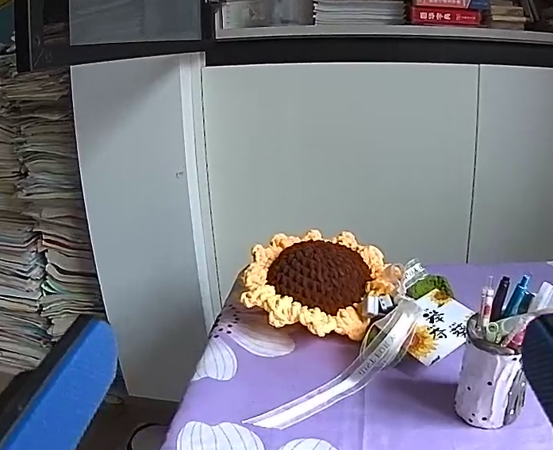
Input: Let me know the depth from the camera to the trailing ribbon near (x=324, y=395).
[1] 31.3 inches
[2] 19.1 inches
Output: [2]
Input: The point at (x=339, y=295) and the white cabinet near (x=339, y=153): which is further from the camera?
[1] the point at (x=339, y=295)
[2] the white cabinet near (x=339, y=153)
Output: [2]
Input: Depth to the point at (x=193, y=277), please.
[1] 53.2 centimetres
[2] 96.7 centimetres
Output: [2]
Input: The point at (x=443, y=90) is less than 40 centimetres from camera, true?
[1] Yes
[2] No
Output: [2]
